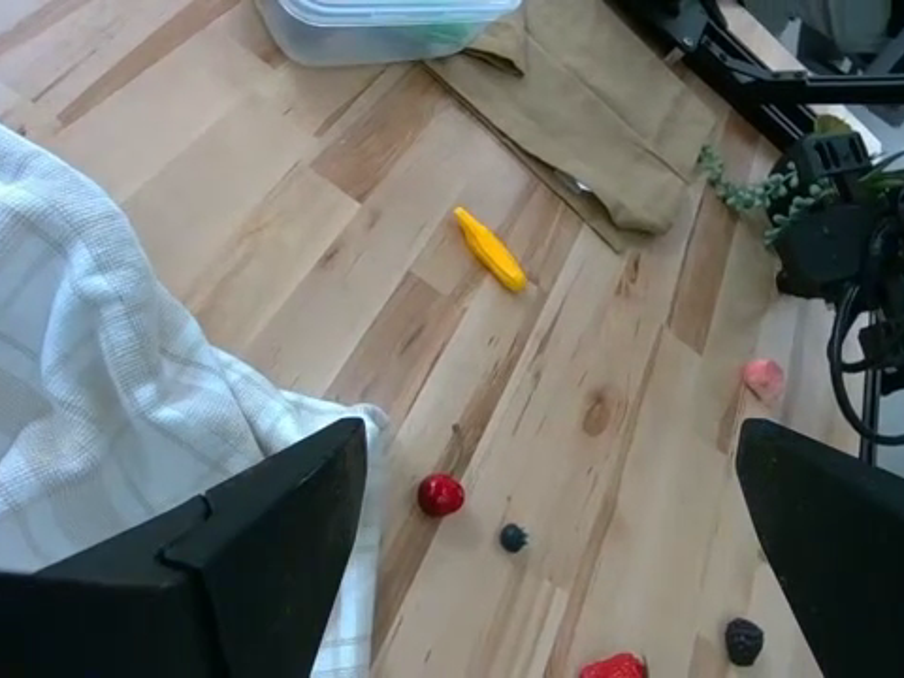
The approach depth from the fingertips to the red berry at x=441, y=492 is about 170 millimetres.
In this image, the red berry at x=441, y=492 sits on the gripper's left.
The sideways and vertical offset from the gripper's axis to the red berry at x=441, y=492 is 45 millimetres left and 122 millimetres down.
